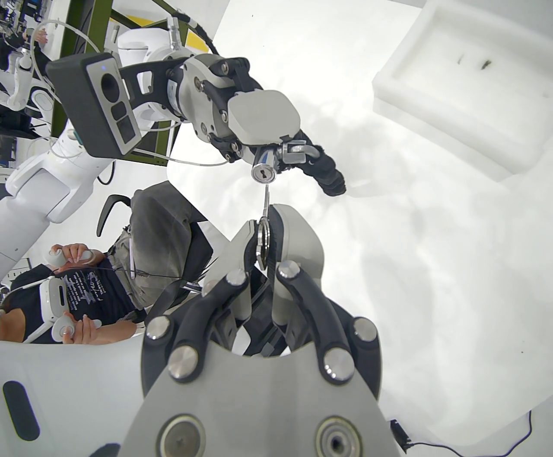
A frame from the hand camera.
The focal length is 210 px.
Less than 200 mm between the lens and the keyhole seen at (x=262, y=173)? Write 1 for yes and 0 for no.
1

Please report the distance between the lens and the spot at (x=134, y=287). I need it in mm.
792 mm

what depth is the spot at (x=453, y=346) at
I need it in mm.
326 mm

